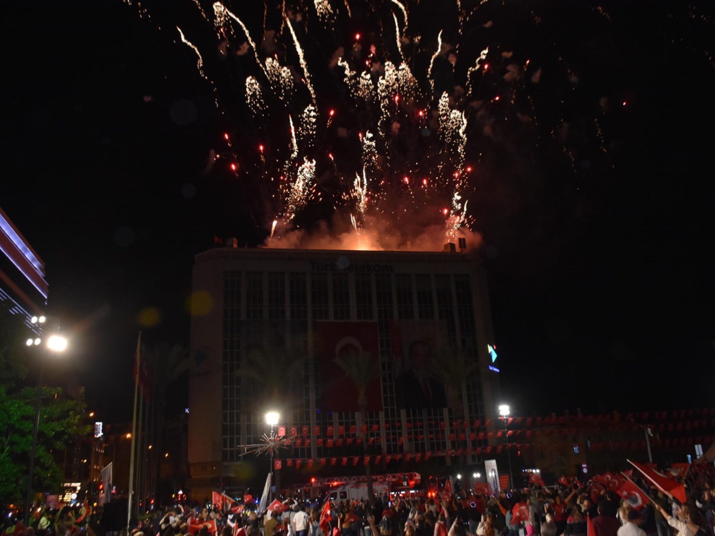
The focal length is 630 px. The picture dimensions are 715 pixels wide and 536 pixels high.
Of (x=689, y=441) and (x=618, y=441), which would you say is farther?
(x=618, y=441)

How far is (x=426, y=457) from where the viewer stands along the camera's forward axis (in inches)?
1942

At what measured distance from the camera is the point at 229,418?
5689 cm

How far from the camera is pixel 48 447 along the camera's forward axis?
27.2 meters

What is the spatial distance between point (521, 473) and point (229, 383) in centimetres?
2766

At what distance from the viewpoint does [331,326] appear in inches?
2268

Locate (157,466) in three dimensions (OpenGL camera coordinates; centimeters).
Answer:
(-1478, -1464, -4647)

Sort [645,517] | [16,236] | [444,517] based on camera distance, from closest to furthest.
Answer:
1. [645,517]
2. [444,517]
3. [16,236]

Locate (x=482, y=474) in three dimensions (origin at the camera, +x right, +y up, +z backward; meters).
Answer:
(11.43, -18.91, -57.60)

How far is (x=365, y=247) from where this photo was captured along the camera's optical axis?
68.9 m

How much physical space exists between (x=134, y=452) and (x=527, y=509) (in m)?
12.1

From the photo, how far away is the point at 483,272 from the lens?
67.4 meters

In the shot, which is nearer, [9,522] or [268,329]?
[9,522]

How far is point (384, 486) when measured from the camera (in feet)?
122

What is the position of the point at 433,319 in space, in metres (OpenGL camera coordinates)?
(7.58, -5.18, -62.72)

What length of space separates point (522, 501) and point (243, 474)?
41187mm

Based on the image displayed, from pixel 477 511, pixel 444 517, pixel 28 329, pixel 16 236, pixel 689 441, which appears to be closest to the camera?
pixel 444 517

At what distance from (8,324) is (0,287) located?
92.3 ft

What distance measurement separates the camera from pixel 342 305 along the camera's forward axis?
208 ft

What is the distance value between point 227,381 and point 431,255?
24278 millimetres

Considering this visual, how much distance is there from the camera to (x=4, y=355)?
26366 millimetres

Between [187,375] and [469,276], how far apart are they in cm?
3014

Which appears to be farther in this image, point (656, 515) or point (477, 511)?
point (477, 511)
